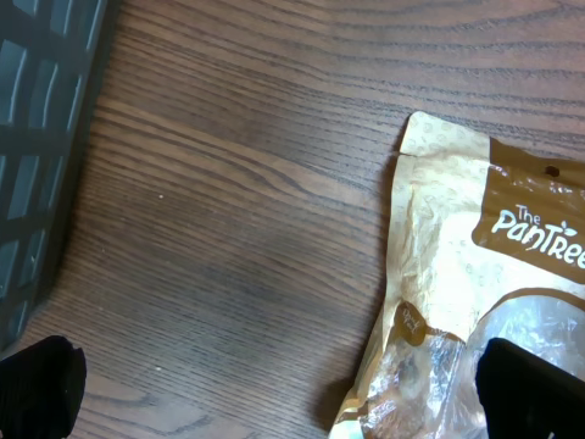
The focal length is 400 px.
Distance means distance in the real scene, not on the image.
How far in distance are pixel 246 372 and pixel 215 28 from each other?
0.651 feet

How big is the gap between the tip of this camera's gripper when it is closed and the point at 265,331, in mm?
143

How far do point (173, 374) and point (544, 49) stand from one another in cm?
27.7

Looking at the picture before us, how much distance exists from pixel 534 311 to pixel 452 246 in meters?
0.059

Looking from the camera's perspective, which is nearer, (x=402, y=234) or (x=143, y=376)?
(x=402, y=234)

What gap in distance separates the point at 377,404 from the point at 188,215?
146mm

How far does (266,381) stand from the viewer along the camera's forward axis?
0.238 meters

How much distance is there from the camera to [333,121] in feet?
0.721

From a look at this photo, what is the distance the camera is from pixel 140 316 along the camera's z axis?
232 mm

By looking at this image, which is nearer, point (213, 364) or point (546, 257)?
point (546, 257)

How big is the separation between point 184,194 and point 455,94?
15.9 centimetres

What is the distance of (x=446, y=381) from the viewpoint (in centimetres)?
19.9

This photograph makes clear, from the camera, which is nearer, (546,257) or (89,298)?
(546,257)

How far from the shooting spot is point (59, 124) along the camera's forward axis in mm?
163

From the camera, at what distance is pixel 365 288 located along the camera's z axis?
0.231 m

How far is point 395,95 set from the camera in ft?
0.717

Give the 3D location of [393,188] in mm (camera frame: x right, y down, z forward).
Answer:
(52, -16, 212)

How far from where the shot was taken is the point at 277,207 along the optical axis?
8.86 inches

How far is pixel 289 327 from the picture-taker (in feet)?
0.767

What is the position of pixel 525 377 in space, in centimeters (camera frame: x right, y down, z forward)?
(4.5, 3.1, 7.9)

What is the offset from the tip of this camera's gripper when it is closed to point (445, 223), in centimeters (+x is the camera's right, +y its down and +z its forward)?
(8.1, -3.2, 10.1)

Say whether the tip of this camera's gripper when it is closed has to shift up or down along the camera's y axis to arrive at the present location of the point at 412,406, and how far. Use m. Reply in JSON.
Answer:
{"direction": "down", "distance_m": 0.061}

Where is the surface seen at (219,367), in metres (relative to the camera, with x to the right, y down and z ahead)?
(-0.044, 0.090, 0.237)

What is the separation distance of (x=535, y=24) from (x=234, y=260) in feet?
0.673

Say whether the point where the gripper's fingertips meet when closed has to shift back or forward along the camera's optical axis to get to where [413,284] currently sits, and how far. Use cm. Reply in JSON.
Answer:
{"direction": "forward", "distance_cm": 11.1}
